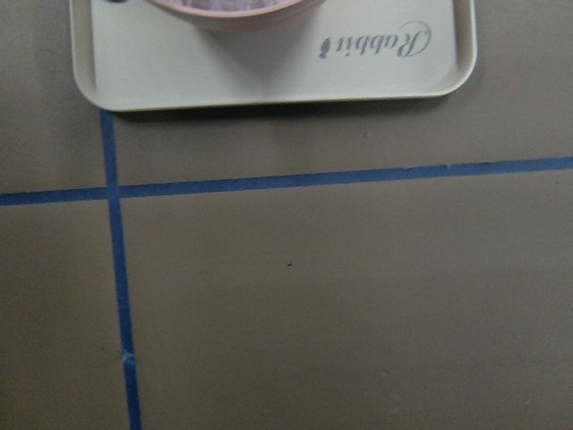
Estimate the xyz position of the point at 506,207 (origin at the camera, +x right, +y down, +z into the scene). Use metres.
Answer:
(0.174, -0.008, 0.330)

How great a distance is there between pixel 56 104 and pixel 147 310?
181 millimetres

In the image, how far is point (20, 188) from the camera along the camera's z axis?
0.34 metres

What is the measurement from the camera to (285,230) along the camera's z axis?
334 mm

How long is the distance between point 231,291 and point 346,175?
0.13 m

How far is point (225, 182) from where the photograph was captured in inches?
13.16

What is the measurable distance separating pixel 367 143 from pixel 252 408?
233 millimetres

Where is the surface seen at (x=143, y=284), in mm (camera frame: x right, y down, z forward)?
(-116, 54, 337)

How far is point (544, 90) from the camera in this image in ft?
1.08

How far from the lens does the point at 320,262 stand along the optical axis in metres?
0.33

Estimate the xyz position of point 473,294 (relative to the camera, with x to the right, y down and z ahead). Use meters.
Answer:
(0.149, 0.061, 0.332)

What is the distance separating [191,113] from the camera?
33.4cm

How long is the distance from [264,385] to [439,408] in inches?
5.58

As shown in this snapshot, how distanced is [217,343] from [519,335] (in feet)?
0.80

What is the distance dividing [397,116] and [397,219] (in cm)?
8.2

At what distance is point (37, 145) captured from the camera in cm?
33.6

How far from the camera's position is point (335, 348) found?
33.6 centimetres

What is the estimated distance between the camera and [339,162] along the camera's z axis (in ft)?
1.09
